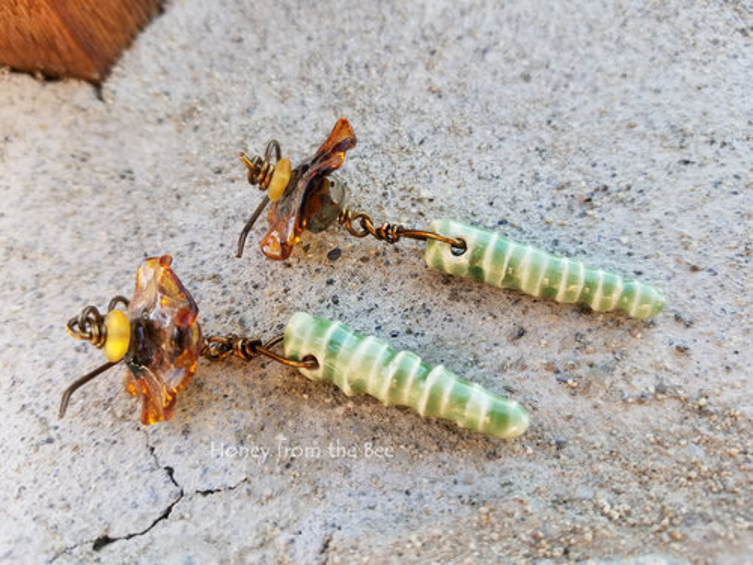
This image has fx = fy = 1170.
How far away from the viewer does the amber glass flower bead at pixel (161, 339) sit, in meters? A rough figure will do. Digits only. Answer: 0.14
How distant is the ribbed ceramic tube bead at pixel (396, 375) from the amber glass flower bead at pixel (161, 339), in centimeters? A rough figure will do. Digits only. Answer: 3
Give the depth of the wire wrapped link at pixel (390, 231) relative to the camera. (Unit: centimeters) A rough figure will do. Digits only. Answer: 15
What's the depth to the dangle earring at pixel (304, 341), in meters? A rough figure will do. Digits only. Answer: 0.14
